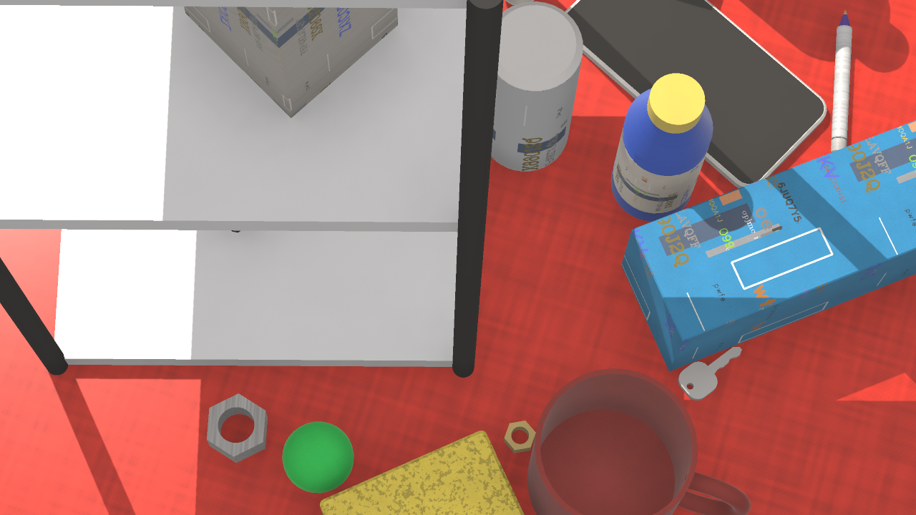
How far is the can at (x=535, y=85) from me, looking through this camera?
~43.5 inches.
Estimate depth: the ball at (x=318, y=457).
~44.7 inches.
Need depth of the key at (x=704, y=375) from the camera.
~46.9 inches.
Measure how far the key at (x=704, y=375) and the ball at (x=318, y=457) are from each other.
~9.1 inches.
What is the distance between the camera and pixel (x=678, y=209)?
~47.9 inches.
From the camera, how far is pixel (x=264, y=254)?
~47.2 inches.
How far from the camera would you say the mug at (x=621, y=452) is?
~46.3 inches.
